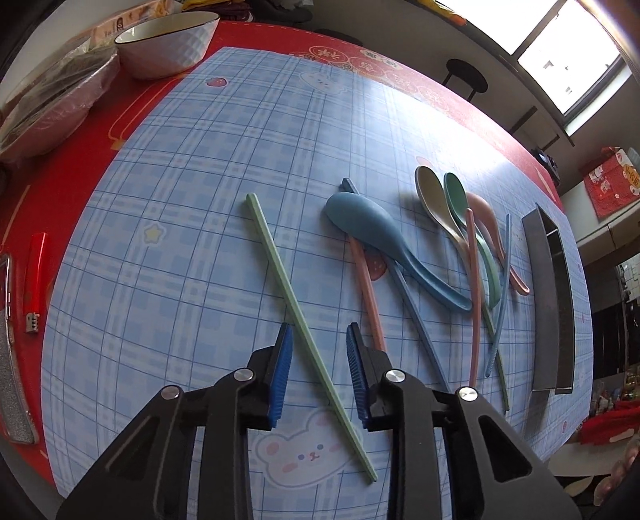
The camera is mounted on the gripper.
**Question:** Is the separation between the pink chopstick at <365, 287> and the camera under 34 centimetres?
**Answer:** Yes

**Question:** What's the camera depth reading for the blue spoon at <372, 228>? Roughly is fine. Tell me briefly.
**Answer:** Somewhere near 17 centimetres.

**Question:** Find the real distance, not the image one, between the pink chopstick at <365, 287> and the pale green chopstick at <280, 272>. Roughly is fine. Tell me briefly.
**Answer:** 6 centimetres

